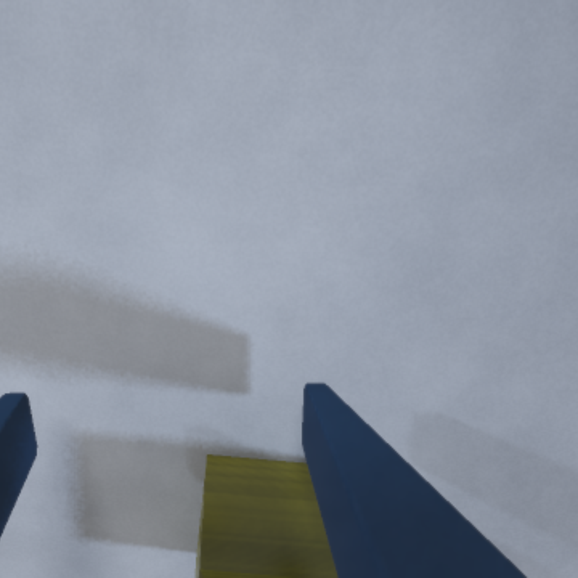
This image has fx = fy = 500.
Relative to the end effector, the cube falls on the right.
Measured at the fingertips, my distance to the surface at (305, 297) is 4.3 cm.
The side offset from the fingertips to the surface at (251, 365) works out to 2.0 cm right.
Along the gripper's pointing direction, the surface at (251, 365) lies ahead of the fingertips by 1.7 cm.
